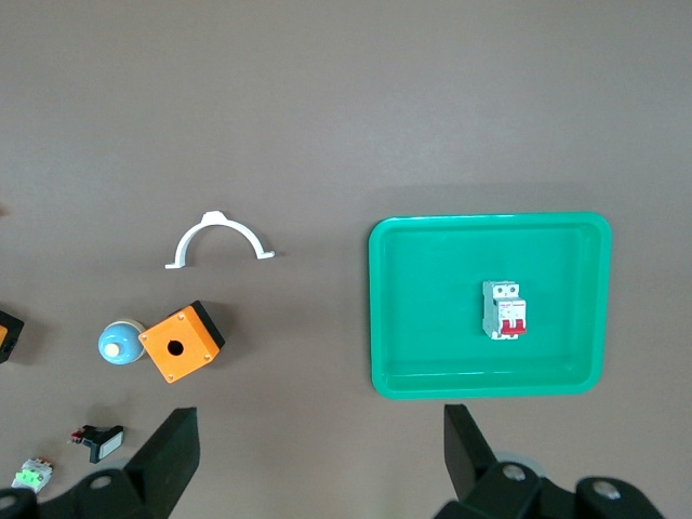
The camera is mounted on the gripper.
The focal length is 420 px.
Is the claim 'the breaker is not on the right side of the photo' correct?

no

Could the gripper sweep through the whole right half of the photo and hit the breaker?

yes

